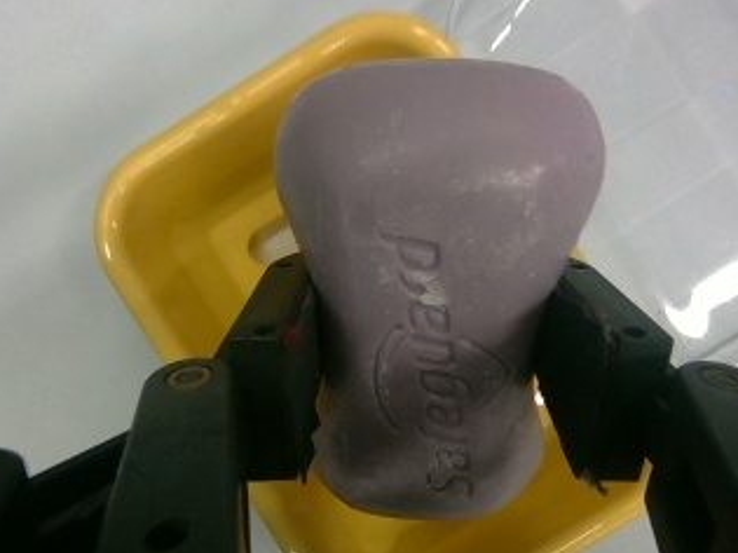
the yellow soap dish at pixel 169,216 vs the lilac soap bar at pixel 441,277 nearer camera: the lilac soap bar
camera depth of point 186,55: 5.9 in
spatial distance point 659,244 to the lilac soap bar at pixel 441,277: 4.1 in
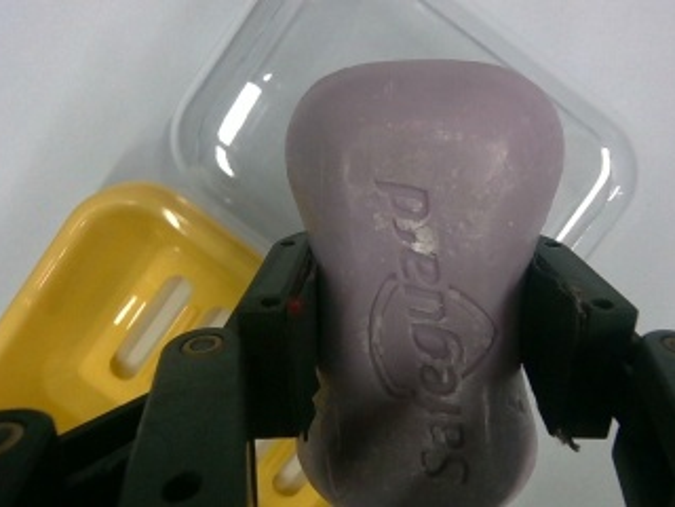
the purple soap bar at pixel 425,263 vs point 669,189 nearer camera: the purple soap bar at pixel 425,263
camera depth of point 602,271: 6.2 in
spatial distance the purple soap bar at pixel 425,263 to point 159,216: 3.4 in
